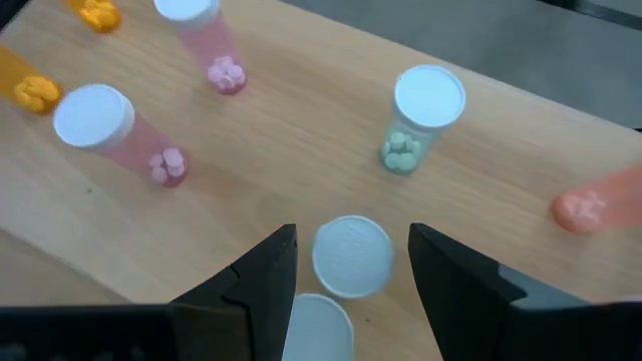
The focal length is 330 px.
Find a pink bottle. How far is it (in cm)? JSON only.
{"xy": [98, 125], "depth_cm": 11.9}
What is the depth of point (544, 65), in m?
0.787
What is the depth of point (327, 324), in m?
0.106
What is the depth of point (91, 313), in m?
0.035
